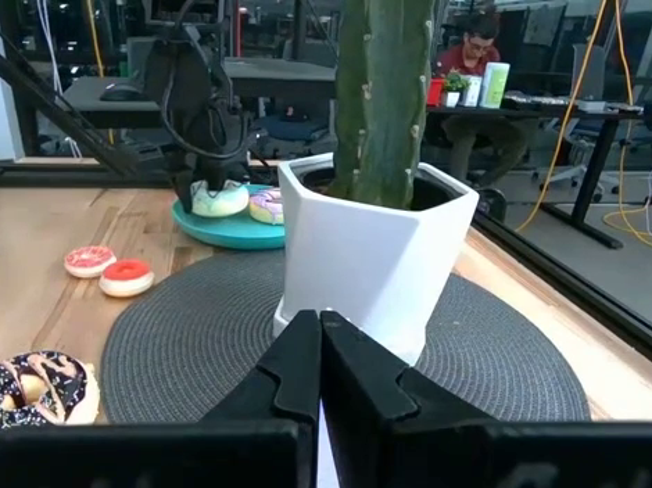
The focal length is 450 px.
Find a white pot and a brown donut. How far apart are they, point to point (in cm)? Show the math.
White pot: at (369, 254), depth ≈ 29.3 cm
Brown donut: at (42, 393), depth ≈ 28.0 cm
Difference across the image ≈ 22.4 cm
Depth difference = 29.3 - 28.0 = 1.3 cm
Total distance = √(difference across the image² + depth difference²) = √(22.4² + 1.3²) = 22.4 cm
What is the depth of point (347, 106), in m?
0.291
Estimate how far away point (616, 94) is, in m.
2.733
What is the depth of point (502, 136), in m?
2.579
